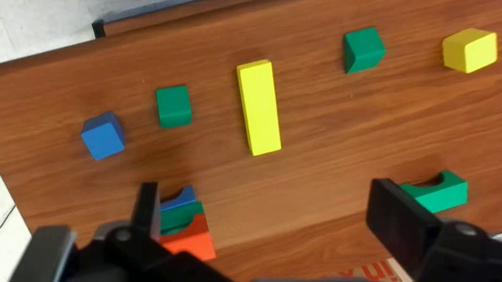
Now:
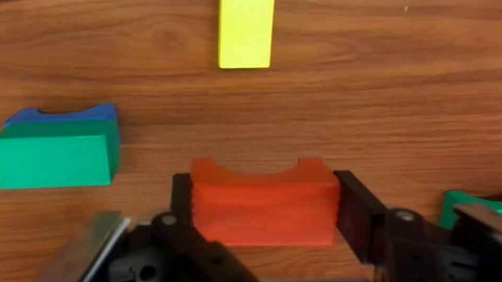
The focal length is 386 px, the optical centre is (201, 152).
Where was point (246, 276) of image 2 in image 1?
on the gripper
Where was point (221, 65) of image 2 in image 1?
[254, 153]
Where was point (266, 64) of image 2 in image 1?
[279, 148]
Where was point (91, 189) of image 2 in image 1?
hidden
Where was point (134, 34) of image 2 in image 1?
[197, 146]
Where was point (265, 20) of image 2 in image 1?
[274, 127]
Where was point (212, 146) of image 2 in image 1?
[252, 194]
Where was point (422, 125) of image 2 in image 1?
[375, 153]
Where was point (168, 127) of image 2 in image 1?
[225, 190]
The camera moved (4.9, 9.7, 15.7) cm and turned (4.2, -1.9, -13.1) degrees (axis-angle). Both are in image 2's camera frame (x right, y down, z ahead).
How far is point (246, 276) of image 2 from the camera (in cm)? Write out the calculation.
In image 1: it moves with the camera, so can't triangulate
Estimated depth ≈ 8.9 cm
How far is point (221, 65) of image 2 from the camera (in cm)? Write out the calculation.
In image 1: (254, 153)
Lens distortion: small
Corrected for the turn = (254, 153) rotated by (-4.2, 1.9, 13.1) degrees = (262, 195)
Disparity in y = 195 - 65 = 130 px
Pixels from centre = 195 - 152 = 43 px
Depth = (focal length · move down - pixels from centre · move ahead) / disparity = (386 · 9.7 - 43 · 15.7) / 130 = (3744.2 - 675.1) / 130 = 3069.1 / 130 = 23.6 cm
